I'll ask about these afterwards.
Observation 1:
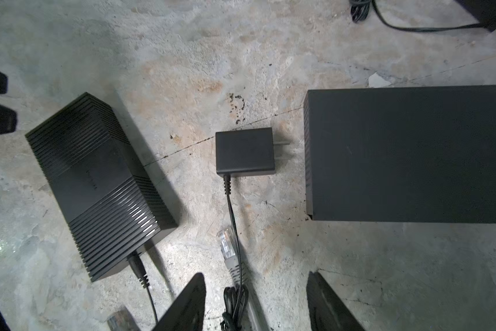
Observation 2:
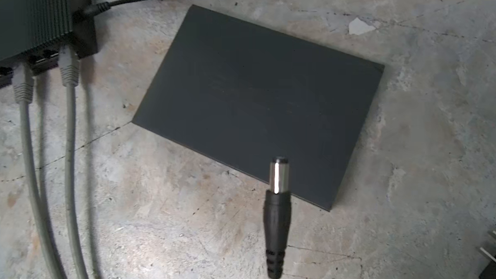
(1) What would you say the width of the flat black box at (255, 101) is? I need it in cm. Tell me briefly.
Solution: 10.2 cm or so.
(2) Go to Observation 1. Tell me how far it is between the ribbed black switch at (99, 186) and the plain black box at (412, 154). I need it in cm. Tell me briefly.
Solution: Somewhere around 25.5 cm.
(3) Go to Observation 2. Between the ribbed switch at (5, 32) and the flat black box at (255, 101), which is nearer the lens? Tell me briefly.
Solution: The flat black box is nearer.
